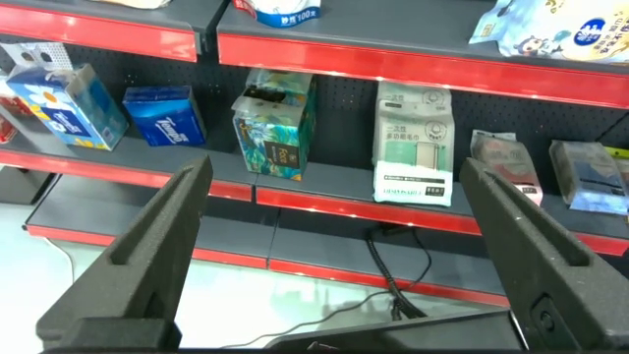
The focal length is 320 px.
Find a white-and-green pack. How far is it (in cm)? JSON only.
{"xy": [414, 139], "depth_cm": 73.1}
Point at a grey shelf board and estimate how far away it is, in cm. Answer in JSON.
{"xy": [416, 26], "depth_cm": 43.5}
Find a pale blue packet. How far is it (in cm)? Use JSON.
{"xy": [591, 181], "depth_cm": 73.8}
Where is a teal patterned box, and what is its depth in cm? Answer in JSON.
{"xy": [273, 124], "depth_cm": 62.6}
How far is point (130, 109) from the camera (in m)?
0.759
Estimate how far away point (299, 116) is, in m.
0.634
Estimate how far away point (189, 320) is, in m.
1.147
